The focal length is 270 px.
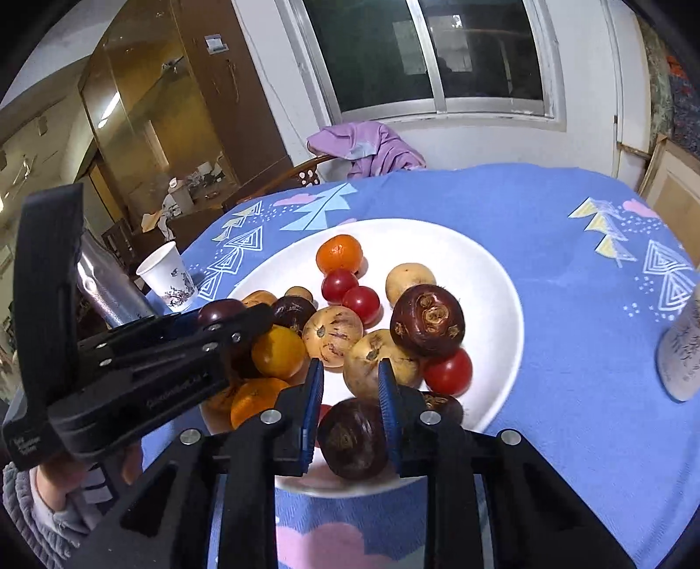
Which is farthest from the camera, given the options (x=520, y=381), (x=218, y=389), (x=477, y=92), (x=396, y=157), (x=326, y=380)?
(x=477, y=92)

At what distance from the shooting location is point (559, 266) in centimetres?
20.6

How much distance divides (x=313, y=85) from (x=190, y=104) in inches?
23.58

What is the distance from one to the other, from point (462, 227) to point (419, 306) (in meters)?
0.192

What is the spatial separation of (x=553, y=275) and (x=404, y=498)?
0.742 ft

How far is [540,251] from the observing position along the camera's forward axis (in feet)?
0.744

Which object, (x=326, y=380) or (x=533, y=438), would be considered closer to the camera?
(x=533, y=438)

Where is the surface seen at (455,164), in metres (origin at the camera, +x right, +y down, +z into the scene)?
(0.474, -0.614, 1.063)

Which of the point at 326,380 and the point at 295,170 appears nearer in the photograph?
the point at 326,380

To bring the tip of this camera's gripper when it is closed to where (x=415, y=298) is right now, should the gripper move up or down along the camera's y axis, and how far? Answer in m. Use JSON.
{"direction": "up", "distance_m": 0.036}

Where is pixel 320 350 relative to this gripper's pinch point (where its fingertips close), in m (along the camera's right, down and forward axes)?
(-0.022, -0.002, 0.049)

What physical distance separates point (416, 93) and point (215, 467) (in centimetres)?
142.7

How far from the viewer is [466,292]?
203mm

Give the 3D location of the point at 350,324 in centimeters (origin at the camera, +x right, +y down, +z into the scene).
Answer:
(-0.1, 1.7, 17.8)

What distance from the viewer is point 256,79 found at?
3.065ft

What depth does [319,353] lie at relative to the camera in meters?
0.179

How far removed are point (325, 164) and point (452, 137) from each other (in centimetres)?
61.5

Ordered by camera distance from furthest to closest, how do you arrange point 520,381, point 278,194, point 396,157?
point 396,157 > point 278,194 > point 520,381

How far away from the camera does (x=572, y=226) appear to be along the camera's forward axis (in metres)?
0.236

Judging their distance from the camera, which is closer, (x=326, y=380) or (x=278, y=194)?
(x=326, y=380)

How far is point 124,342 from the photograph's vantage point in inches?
4.73

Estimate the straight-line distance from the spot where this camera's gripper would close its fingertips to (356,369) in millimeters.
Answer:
23

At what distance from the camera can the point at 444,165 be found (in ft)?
3.563

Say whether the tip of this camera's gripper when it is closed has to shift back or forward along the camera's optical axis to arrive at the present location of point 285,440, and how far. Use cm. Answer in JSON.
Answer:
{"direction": "back", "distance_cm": 5.7}

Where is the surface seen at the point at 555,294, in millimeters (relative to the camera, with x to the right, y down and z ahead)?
(181, -4, 189)

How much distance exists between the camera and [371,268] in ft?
0.872

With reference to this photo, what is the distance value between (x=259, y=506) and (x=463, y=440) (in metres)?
0.058
